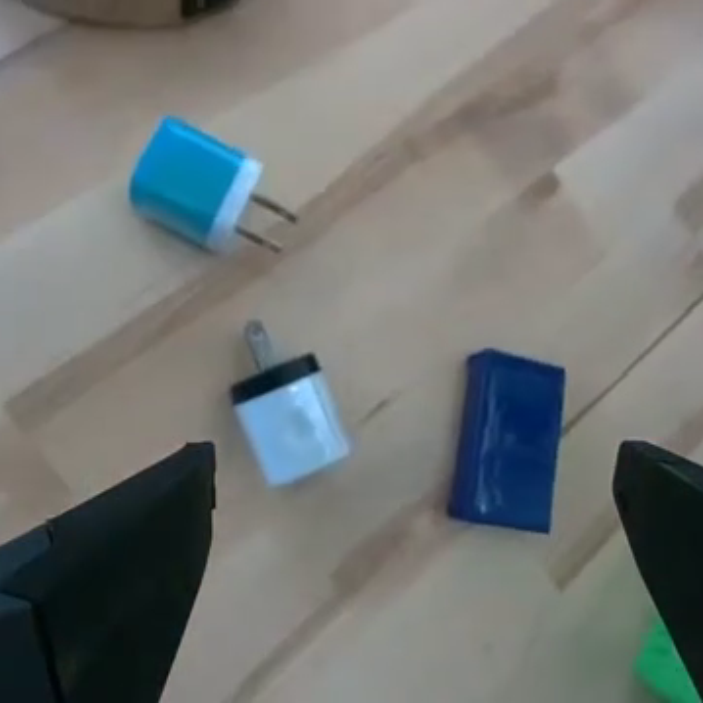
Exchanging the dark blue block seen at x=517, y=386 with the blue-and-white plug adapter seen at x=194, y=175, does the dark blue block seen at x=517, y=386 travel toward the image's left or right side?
left

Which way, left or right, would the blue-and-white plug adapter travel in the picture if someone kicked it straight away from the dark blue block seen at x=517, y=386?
left

